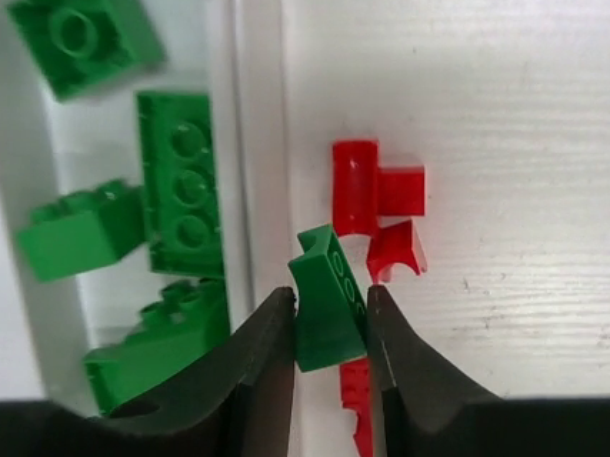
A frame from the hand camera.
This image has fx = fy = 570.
Depth-wise, which is further back, pixel (449, 444) or pixel (300, 183)? Probably pixel (300, 183).
What's the range from the camera to pixel (207, 210)? The depth is 0.196 meters.
Give me the depth of pixel (536, 449). About 0.031 meters.
depth of pixel (473, 114) It's 0.189 meters away.
What is the depth value of pixel (205, 384)? I'd estimate 0.085 meters.
Tell me the distance from the viewpoint to pixel (526, 272). Estimated at 0.203 meters.
